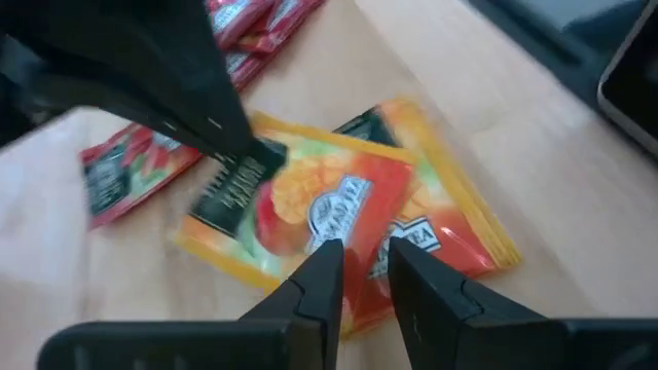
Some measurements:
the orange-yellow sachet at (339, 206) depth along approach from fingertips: 0.013 m.
